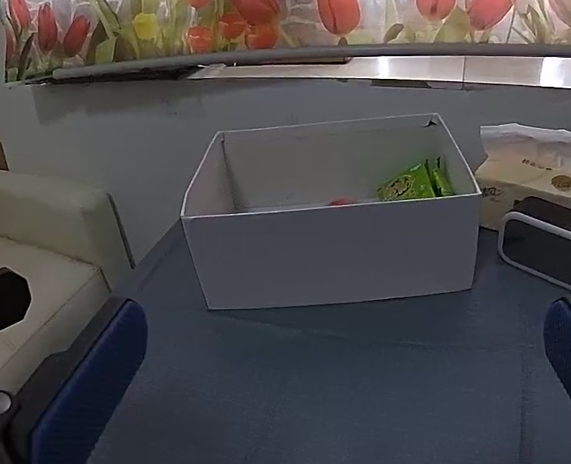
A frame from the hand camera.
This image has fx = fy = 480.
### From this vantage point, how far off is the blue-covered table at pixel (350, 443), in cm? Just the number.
36.5

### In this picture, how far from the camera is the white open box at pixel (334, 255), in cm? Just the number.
46.7

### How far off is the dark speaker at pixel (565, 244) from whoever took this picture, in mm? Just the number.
432

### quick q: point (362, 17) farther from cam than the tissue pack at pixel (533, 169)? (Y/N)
Y.

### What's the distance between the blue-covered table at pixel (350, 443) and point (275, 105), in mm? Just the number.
581

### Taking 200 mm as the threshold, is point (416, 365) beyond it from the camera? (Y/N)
Y.

